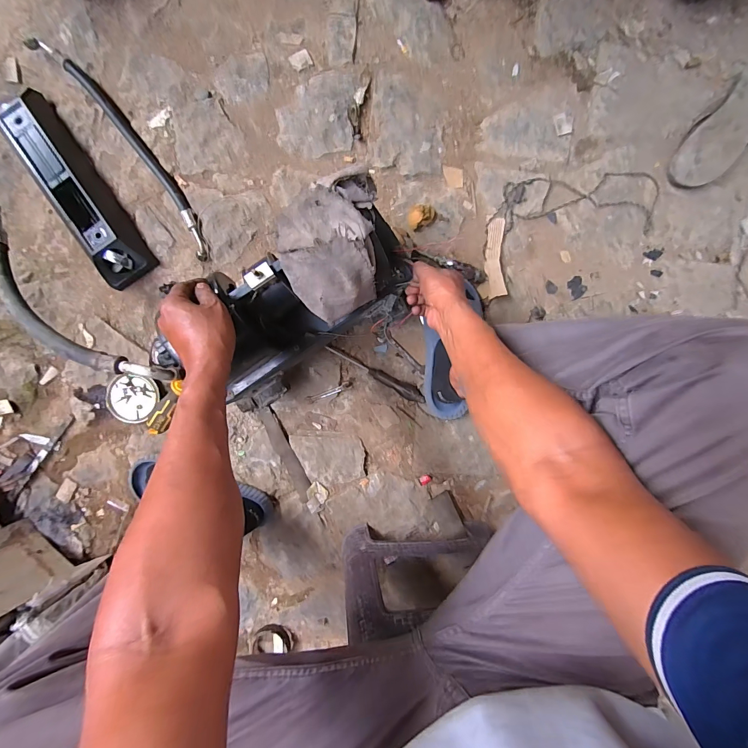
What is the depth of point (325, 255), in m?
0.42
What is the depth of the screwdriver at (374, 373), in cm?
74.4
